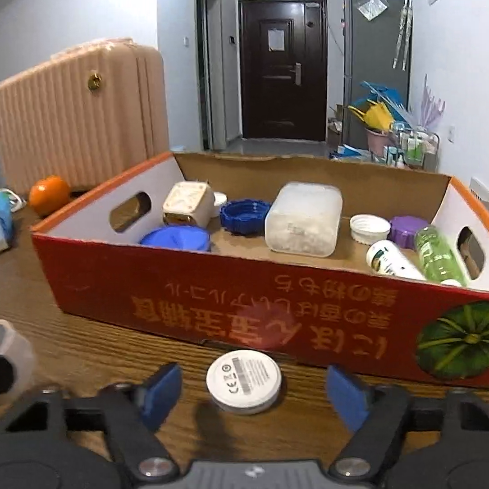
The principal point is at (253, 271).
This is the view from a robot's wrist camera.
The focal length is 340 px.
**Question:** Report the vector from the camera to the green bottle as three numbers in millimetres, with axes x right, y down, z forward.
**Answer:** (142, -15, 229)

